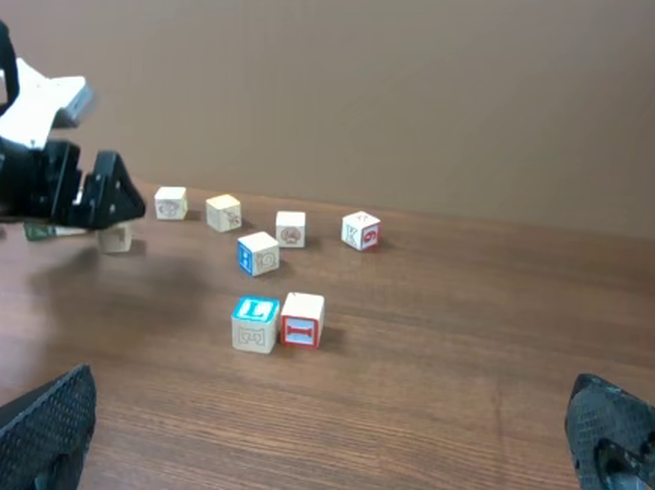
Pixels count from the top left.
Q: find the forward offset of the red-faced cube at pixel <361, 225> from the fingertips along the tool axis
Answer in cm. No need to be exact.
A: About 40cm
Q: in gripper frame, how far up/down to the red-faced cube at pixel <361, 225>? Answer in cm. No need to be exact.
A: 15cm down
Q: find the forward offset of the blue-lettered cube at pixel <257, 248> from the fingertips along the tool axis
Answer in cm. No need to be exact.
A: About 34cm
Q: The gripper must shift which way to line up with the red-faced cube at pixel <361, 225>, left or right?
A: Right
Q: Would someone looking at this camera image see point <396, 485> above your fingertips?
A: No
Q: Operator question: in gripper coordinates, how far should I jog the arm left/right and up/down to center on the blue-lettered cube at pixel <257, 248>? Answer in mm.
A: 73mm left and 149mm down
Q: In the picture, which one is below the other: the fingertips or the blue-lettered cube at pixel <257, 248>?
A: The fingertips
